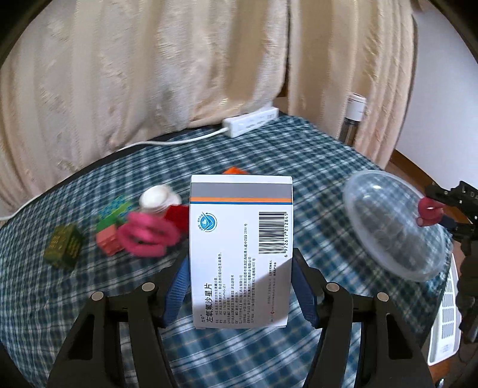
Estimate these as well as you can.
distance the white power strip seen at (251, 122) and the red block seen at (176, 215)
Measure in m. Approximately 0.324 m.
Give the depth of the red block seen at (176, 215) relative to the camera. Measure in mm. Approximately 226 mm.
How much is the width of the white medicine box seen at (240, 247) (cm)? Approximately 6.1 cm.
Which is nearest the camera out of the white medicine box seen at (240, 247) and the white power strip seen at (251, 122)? The white medicine box.
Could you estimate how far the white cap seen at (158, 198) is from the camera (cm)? Approximately 25.0 cm.
